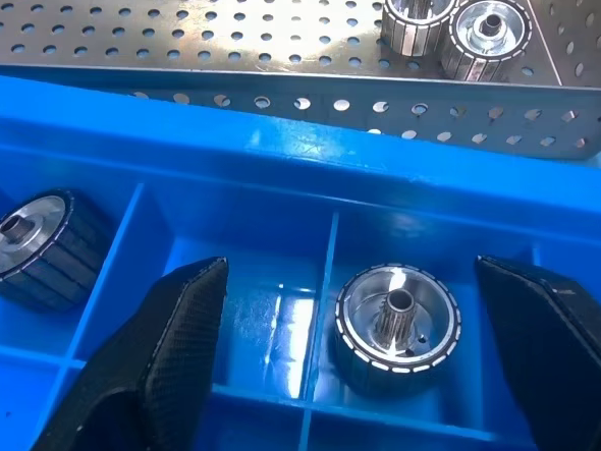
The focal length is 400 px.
(1) Which is nearest the camera out of the surface at (385, 252) and the surface at (293, 7)?
[A] the surface at (385, 252) [B] the surface at (293, 7)
Solution: [A]
(2) The surface at (385, 252) from the surface at (80, 9), distance?
[A] 43.3 cm [B] 20.5 cm [C] 9.7 cm [D] 91.3 cm
Solution: [B]
(3) please estimate depth for the surface at (80, 9)
[A] 21.0 cm [B] 12.2 cm
Solution: [A]
(4) Depth of the surface at (52, 268) from the viewer?
[A] 16.7 cm [B] 11.2 cm
Solution: [B]
(5) Kindly provide the distance between the surface at (293, 7) and the surface at (554, 12).
[A] 9.9 cm [B] 14.1 cm
Solution: [B]
(6) Is the separation between the surface at (554, 12) and the camera under 47 cm?
[A] No [B] Yes
Solution: [B]
